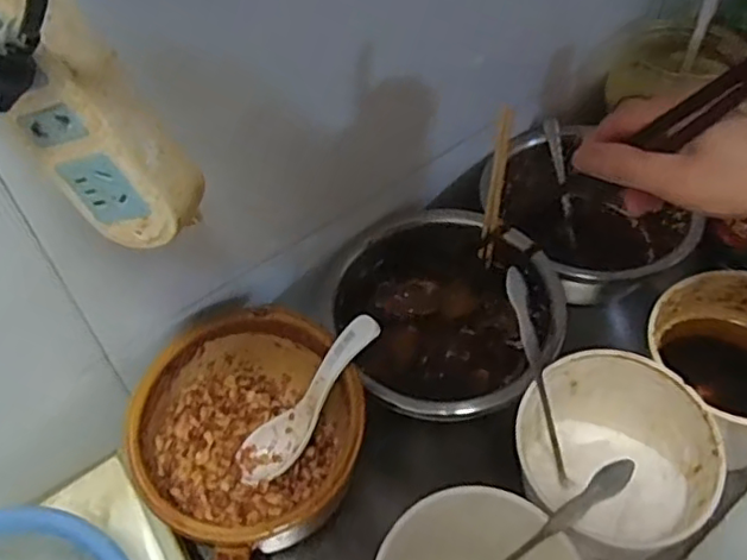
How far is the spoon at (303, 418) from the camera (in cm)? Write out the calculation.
Edges: (380, 329), (242, 482)
Physical span parallel to the image plane ~ 14.0 cm
Apparent span = sqrt((380 - 242)**2 + (482 - 329)**2) = 206 px
Focal length ~ 680 px
Depth = focal length * physical span / apparent span = 680 * 14.0 / 206 = 46.2 cm
